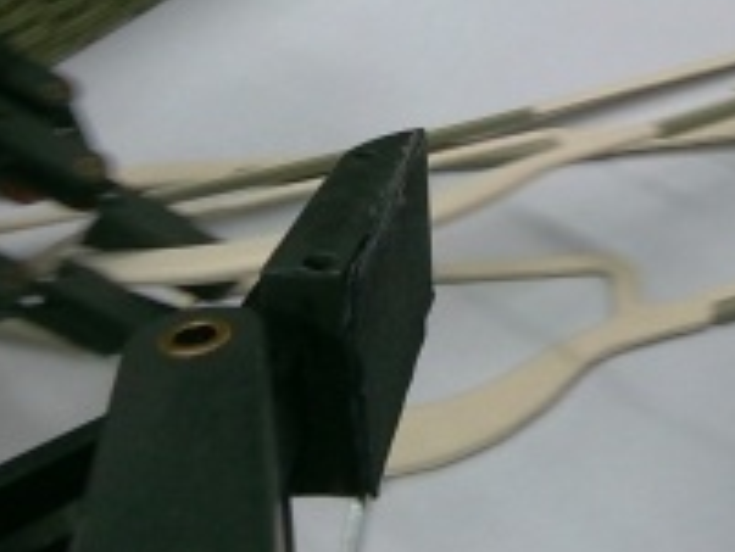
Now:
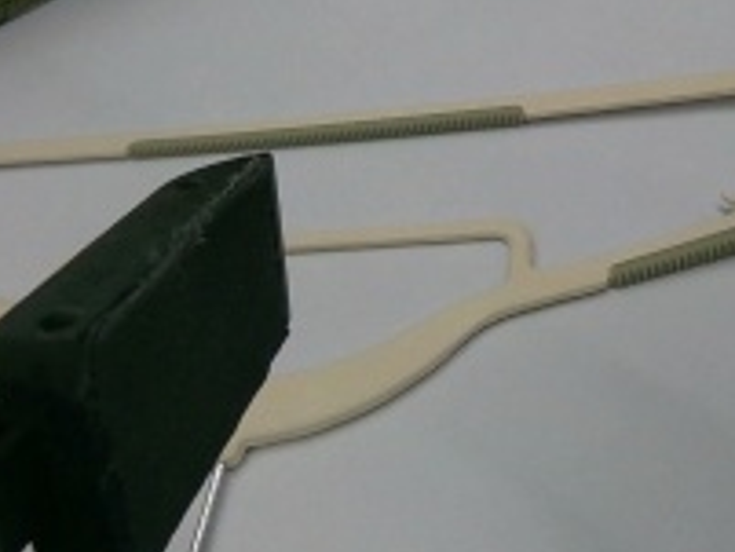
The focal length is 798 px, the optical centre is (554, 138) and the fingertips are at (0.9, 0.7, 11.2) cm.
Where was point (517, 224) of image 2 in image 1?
[619, 259]
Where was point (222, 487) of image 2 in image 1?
[364, 513]
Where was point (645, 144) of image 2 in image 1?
out of view
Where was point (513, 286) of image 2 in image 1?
[619, 322]
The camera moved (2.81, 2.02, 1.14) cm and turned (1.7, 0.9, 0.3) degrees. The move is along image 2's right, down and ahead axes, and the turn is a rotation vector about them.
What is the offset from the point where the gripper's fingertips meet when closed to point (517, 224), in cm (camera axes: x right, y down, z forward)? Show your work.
In image 1: (619, 259)
Lens distortion: small
Corrected for the turn = (619, 259) rotated by (-1.7, -0.9, -0.3) degrees = (607, 283)
Disparity in x = 607 - 517 = 90 px
Pixels from centre = 607 - 554 = 53 px
Depth = (focal length × move right - pixels from centre × move ahead) / disparity = (798 × 2.81 - 53 × 1.14) / 90 = (2242.38 - 60.42) / 90 = 2181.96 / 90 = 24.2 cm
Right of the camera = (x - centre x) × depth / focal length = (517 - 554) × 24.2 / 798 = -1.1 cm
Down from the camera = (y - centre y) × depth / focal length = (224 - 138) × 24.2 / 798 = 2.6 cm
From the fingertips = (right, down, depth) - fingertips = (-1.1, 2.6, 24.2) - (0.9, 0.7, 11.2) = (-2.0, 1.9, 13.0) cm
Would closing now pinch that exact spot? no
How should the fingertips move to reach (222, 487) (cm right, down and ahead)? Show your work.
In image 1: (364, 513)
Lens distortion: small
Corrected for the turn = (364, 513) rotated by (-1.7, -0.9, -0.3) degrees = (350, 545)
Disparity in x = 350 - 222 = 128 px
Pixels from centre = 350 - 554 = -204 px
Depth = (focal length × move right - pixels from centre × move ahead) / disparity = (798 × 2.81 - (-204) × 1.14) / 128 = (2242.38 - (-232.56)) / 128 = 2474.94 / 128 = 19.3 cm
Right of the camera = (x - centre x) × depth / focal length = (222 - 554) × 19.3 / 798 = -8.0 cm
Down from the camera = (y - centre y) × depth / focal length = (487 - 138) × 19.3 / 798 = 8.4 cm
From the fingertips = (right, down, depth) - fingertips = (-8.0, 8.4, 19.3) - (0.9, 0.7, 11.2) = (-8.9, 7.7, 8.1) cm
Would closing now pinch that exact spot? no
